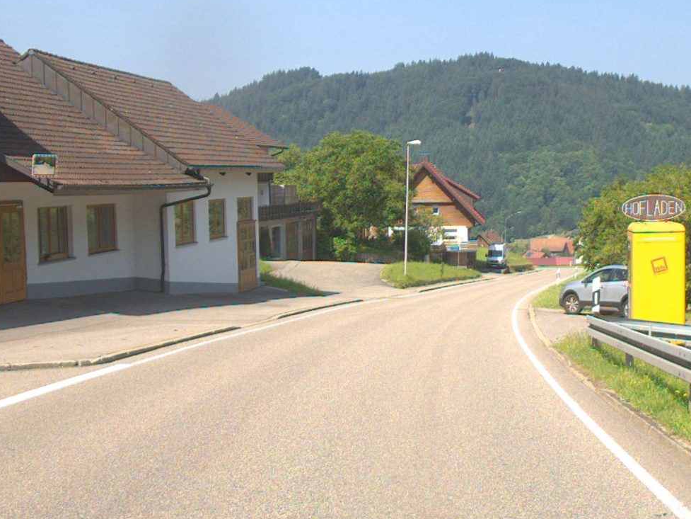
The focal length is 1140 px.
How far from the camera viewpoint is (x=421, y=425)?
11262 mm

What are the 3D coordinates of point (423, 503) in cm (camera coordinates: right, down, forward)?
(52, 156, 765)

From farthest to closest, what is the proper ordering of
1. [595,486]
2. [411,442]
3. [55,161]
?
[55,161] → [411,442] → [595,486]

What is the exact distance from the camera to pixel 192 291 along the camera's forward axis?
42169 mm

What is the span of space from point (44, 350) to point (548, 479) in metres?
13.6

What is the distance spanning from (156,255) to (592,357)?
81.4 ft

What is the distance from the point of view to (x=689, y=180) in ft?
156

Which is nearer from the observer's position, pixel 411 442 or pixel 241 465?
pixel 241 465

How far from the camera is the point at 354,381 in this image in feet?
51.1

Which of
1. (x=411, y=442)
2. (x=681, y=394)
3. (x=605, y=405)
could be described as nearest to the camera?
(x=411, y=442)

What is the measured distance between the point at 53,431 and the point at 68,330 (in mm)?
14950

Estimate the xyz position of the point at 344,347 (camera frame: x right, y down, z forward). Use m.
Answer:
(-0.03, 1.60, 21.86)

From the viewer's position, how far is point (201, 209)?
43422 mm

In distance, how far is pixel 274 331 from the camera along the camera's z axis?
2673 cm

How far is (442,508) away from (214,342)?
1556 centimetres

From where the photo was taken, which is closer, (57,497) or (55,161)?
(57,497)

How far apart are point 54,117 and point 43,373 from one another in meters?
21.3

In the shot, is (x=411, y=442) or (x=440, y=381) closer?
(x=411, y=442)

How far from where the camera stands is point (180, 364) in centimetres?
1763

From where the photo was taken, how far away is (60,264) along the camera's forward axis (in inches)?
1345

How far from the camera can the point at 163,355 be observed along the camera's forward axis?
1965 centimetres

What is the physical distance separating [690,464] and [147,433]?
4.84 meters

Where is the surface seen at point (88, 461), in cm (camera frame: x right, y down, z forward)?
(-204, 153, 916)
